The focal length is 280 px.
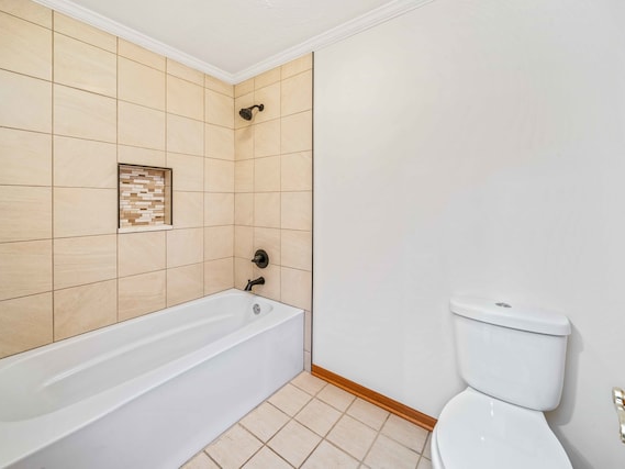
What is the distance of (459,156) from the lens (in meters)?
1.43

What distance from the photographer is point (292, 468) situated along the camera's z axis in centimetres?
133

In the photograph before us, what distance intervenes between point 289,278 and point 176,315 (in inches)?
35.8

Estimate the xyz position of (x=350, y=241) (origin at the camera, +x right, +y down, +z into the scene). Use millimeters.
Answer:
(252, 44, 1822)

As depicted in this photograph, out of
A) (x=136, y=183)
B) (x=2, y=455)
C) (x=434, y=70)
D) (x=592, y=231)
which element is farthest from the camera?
(x=136, y=183)

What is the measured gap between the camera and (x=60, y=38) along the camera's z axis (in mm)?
1542

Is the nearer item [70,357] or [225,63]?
[70,357]

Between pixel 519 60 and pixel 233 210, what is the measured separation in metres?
2.18

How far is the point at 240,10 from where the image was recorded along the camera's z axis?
1.61m

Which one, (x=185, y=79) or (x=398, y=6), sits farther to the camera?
(x=185, y=79)

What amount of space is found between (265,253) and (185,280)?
0.68 m

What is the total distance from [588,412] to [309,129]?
2.09 metres

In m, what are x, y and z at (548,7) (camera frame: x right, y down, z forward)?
(1.03, -0.99, 1.22)

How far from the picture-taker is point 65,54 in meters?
1.56

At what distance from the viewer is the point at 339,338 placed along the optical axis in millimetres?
1907

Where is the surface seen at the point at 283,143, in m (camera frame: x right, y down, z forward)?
(-0.22, -0.70, 2.12)

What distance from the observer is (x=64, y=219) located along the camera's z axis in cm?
159

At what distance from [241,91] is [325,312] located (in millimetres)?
2000

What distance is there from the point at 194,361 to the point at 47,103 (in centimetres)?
163

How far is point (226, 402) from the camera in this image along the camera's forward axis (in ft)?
5.08

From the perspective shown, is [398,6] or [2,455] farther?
[398,6]

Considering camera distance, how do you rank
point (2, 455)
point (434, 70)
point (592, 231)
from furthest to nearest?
point (434, 70) > point (592, 231) > point (2, 455)

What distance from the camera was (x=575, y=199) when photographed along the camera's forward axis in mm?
1183
